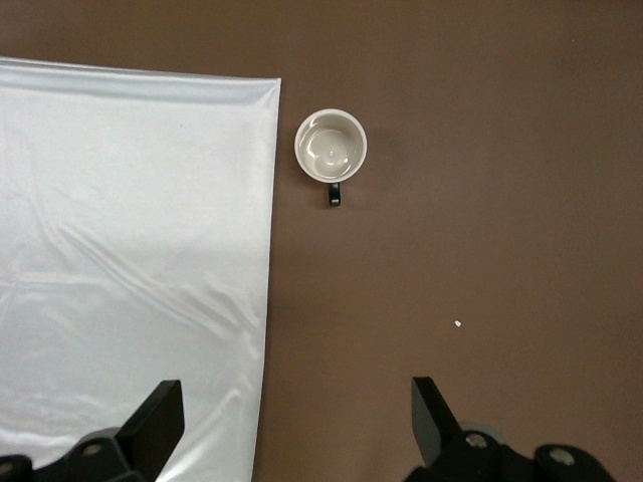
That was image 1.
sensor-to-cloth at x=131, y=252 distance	57.1 cm
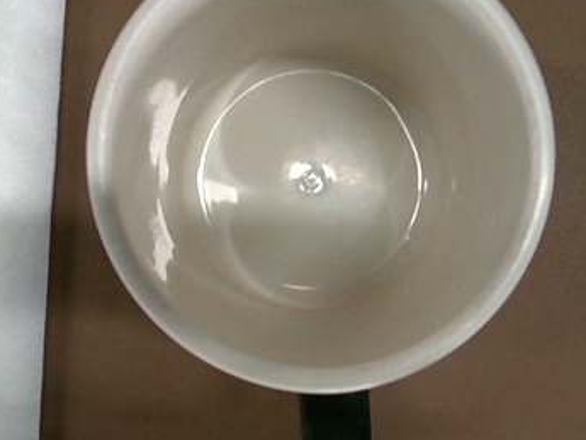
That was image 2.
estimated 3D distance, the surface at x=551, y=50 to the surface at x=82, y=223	15.8 cm
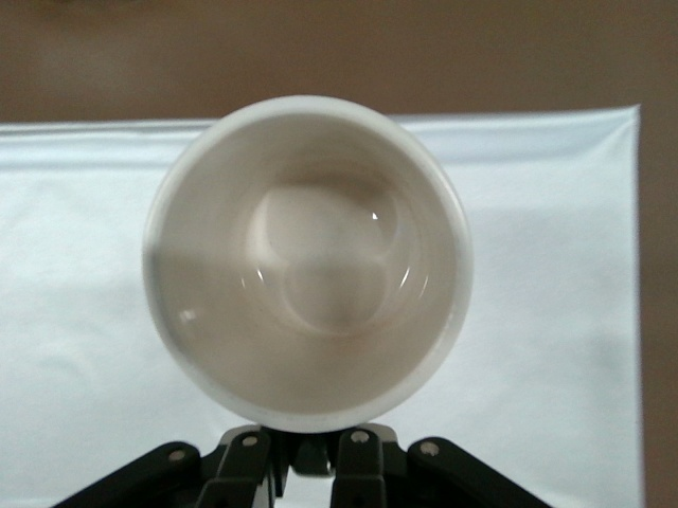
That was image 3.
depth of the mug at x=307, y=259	19.3 cm
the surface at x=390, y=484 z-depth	10.5 cm
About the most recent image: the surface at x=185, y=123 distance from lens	28.3 cm
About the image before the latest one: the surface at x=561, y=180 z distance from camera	21.0 cm
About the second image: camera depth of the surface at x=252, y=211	19.7 cm
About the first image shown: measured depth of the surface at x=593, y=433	60.3 cm
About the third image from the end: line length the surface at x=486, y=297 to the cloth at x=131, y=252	53.6 cm
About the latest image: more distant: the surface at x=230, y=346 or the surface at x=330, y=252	The surface at x=330, y=252
